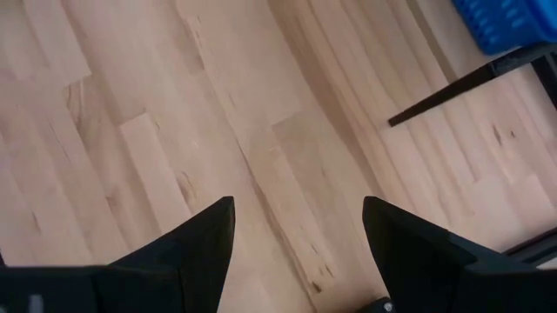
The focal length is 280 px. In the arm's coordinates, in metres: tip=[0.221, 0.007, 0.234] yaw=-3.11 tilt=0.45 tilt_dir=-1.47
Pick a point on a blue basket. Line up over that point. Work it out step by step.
Blue basket: pixel (509, 24)
Where the gripper would land: (292, 191)
Gap right in the picture ≈ 0.141 m
Gap up in the picture ≈ 0.114 m
Picture right, in the arm's axes = (cos(yaw), sin(yaw)) = (cos(-3.11), sin(-3.11)) = (-1.000, -0.032)
Picture up, in the arm's axes = (-sin(yaw), cos(yaw)) = (0.032, -1.000)
Move = gap right · picture right + gap up · picture up = 0.141 · (-1.000, -0.032) + 0.114 · (0.032, -1.000) = (-0.137, -0.119) m
Goal = tip + move = (0.221, 0.007) + (-0.137, -0.119) = (0.084, -0.112) m
Distance to move = √((-0.137)² + (-0.119)²) = 0.181 m
Lined up before moving (within 0.02 m)? 0.181 ≥ 0.02, so no
